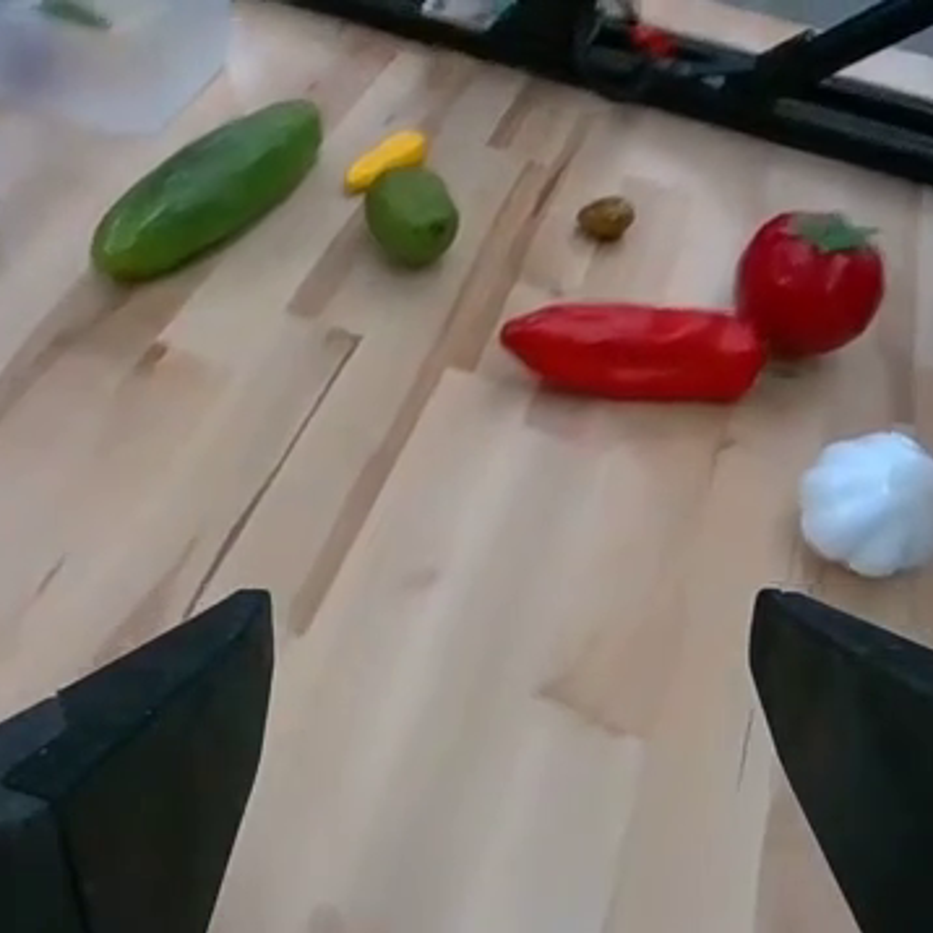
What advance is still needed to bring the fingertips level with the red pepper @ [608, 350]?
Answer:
Roughly 28.8 cm.
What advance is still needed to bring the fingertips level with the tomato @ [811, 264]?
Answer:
Roughly 30.4 cm.
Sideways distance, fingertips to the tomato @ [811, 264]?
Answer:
16.1 cm to the right, more or less.
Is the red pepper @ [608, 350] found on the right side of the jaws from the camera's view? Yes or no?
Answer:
yes
